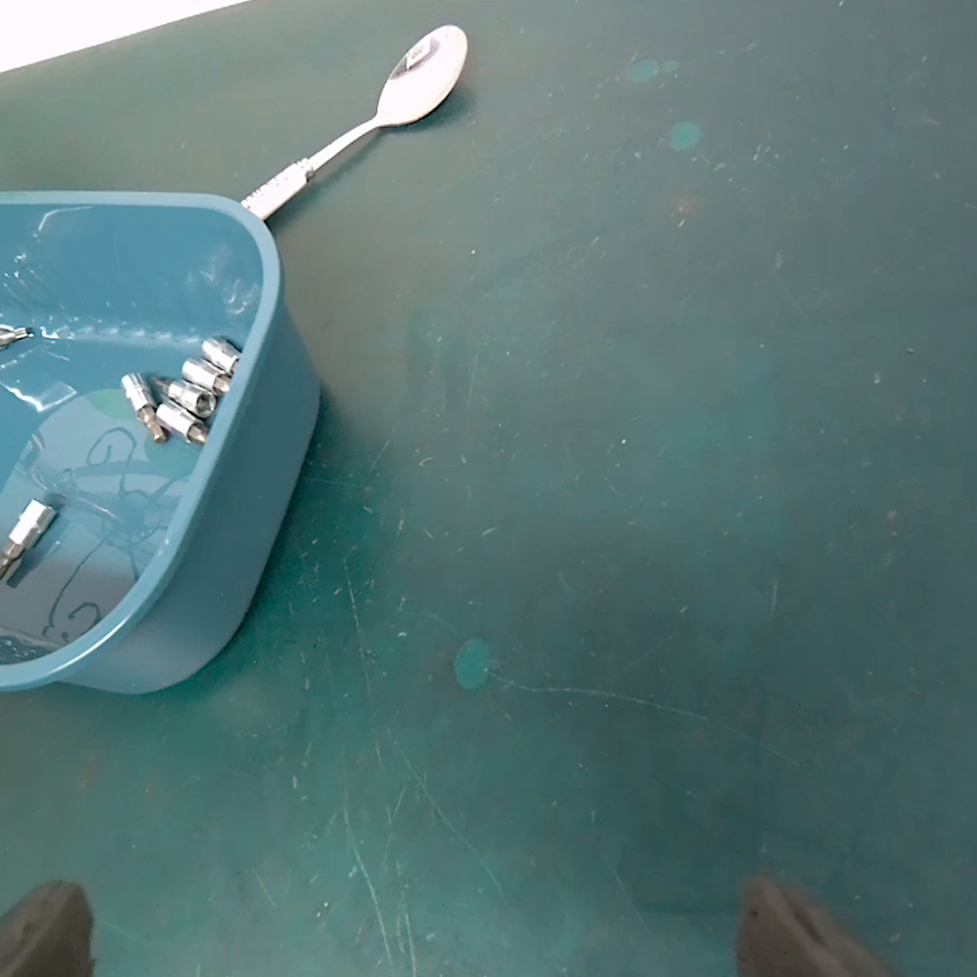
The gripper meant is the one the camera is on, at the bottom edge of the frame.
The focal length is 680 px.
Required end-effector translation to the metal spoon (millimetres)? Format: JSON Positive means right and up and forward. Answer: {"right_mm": -5, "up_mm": 118, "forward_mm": 323}
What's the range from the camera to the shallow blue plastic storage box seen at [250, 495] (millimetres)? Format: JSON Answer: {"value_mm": 224}
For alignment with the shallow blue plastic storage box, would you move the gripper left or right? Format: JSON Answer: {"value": "left"}
